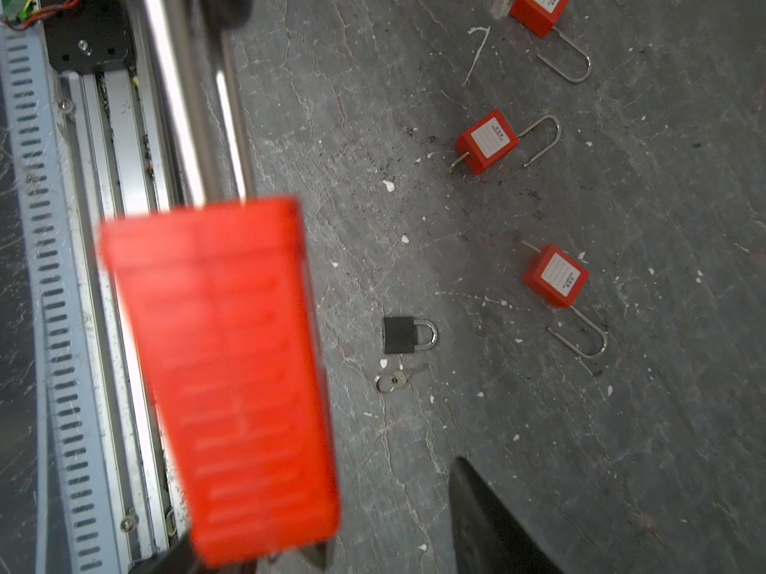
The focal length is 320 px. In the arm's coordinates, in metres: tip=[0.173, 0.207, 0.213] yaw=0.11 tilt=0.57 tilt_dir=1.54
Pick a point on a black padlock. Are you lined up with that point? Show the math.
Black padlock: pixel (401, 337)
Where the gripper would land: (335, 369)
Error right in the picture ≈ 0.060 m
Error up in the picture ≈ 0.027 m
Picture right, in the arm's axes = (cos(yaw), sin(yaw)) = (cos(0.11), sin(0.11)) = (0.994, 0.110)
Picture up, in the arm's axes = (-sin(yaw), cos(yaw)) = (-0.110, 0.994)
Move = error right × picture right + error up × picture up = 0.060 × (0.994, 0.110) + 0.027 × (-0.110, 0.994) = (0.057, 0.033) m
Target = tip + move = (0.173, 0.207) + (0.057, 0.033) = (0.230, 0.240) m
Length of the move = √(0.057² + 0.033²) = 0.066 m
Lined up (within 0.02 m)? 0.066 ≥ 0.02, so no
